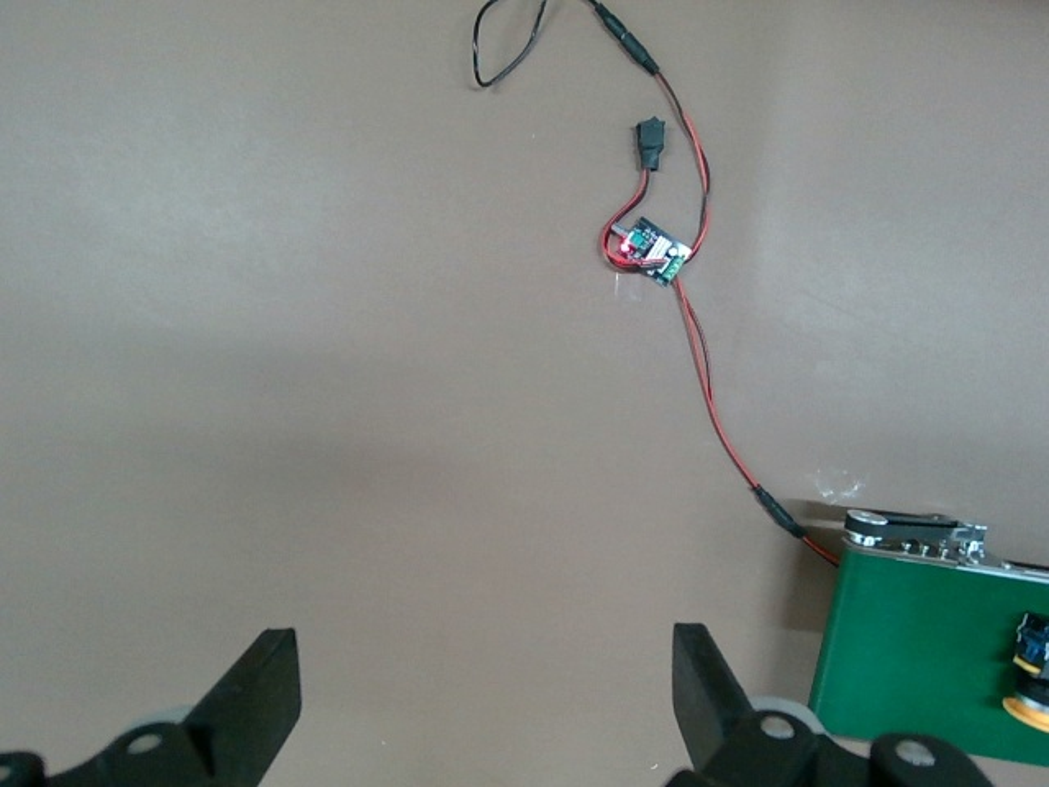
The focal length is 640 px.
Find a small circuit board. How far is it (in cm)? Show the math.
Location: (646, 245)
Edges: (626, 232), (679, 268)
Span in the image = √((679 − 626)² + (268 − 232)²) = 64 px
Real span ≈ 5.1 cm
Distance from the camera = focal length × real span / span in the image = 640 × 5.1 / 64 = 51.0 cm
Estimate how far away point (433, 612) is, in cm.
56.7
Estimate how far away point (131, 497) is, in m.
0.560
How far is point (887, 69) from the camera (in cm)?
49.3
